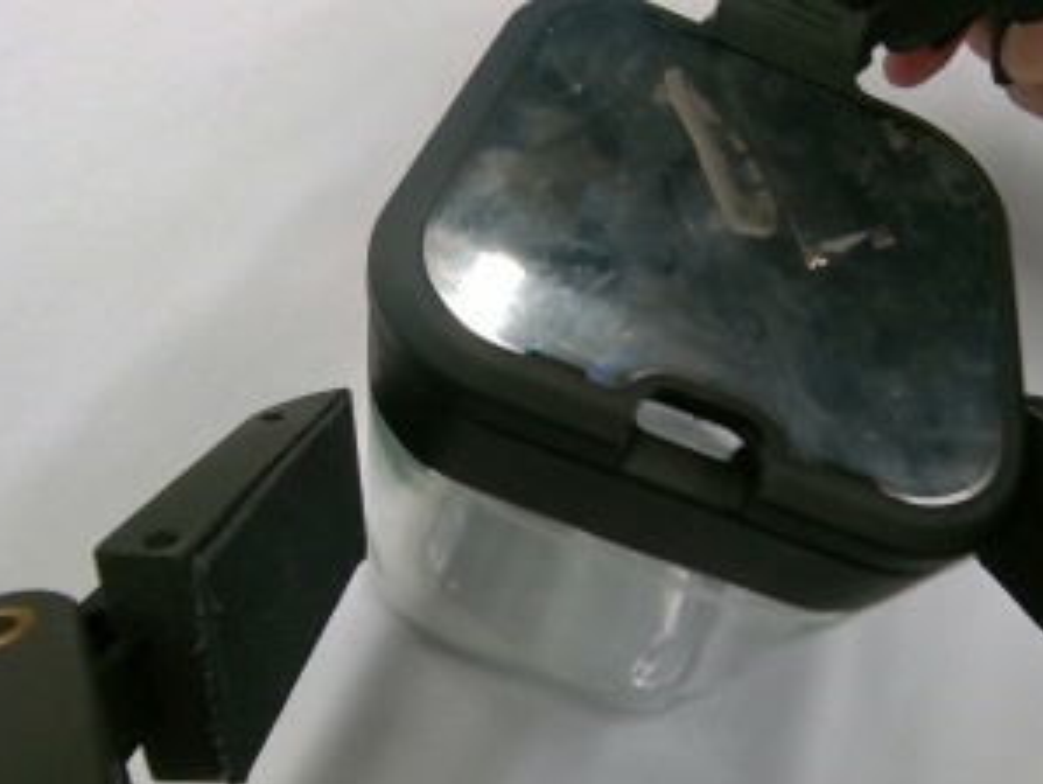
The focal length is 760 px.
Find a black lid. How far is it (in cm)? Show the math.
Location: (694, 327)
Endpoints: (404, 185), (1017, 423)
Size in the image = sqrt((1017 - 404)**2 + (423 - 185)**2) = 658 px
Physical size ~ 7.3 cm
Distance from the camera = focal length * physical size / size in the image = 760 * 7.3 / 658 = 8.4 cm
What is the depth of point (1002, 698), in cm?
16.2
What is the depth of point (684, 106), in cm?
9.9
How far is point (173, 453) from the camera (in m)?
0.147
